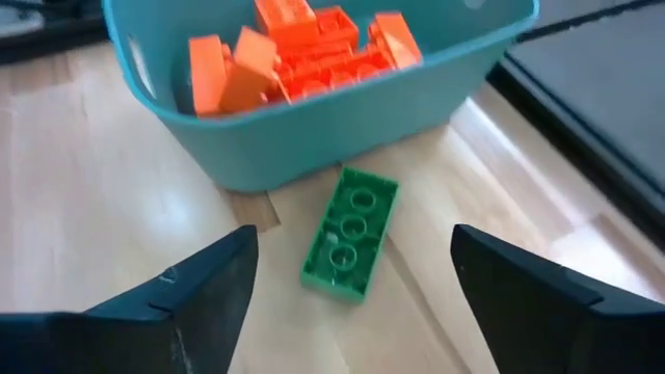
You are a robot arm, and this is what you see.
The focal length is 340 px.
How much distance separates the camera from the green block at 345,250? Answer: 16 cm
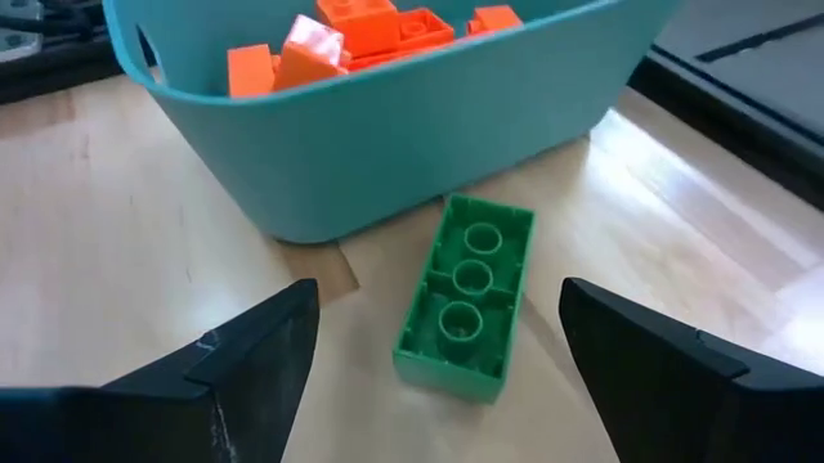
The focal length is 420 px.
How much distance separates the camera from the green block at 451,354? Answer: 12 cm
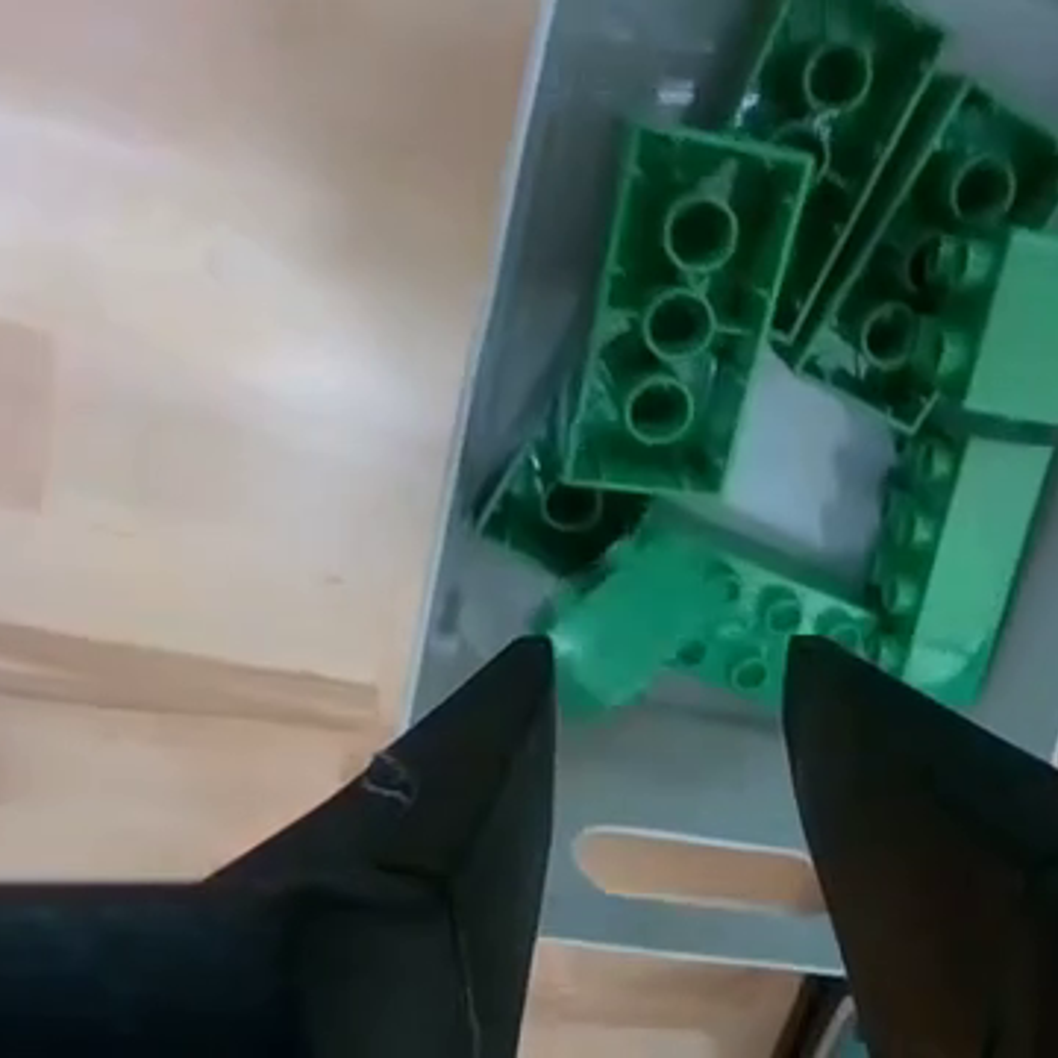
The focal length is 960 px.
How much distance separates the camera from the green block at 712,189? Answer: 17 cm
